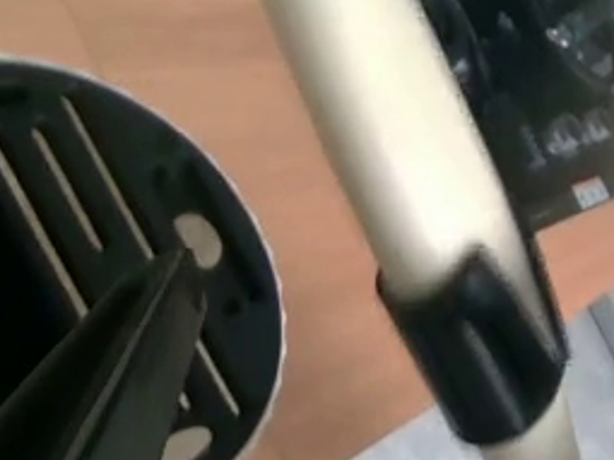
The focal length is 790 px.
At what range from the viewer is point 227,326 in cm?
24.8

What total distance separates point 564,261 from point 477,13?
0.883 ft

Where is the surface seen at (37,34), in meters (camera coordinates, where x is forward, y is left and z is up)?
(0.500, 0.155, 0.113)

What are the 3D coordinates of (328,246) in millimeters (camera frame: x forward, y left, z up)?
(573, -17, -13)

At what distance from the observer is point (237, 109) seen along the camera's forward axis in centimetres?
57.6

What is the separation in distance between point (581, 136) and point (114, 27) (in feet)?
1.804

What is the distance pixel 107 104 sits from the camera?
0.254m

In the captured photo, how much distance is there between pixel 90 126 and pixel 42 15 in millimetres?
294

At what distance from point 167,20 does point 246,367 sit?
0.383m

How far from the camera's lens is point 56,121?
0.790 feet

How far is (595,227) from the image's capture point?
0.828 meters

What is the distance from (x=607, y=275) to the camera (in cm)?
80.8

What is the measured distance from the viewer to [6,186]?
22.3cm

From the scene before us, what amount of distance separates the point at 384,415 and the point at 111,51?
0.298 m

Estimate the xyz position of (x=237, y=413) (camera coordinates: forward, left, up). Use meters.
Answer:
(0.235, 0.020, -0.055)

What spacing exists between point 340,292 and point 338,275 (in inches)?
0.51

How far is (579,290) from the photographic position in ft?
2.479

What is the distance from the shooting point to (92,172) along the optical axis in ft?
0.791
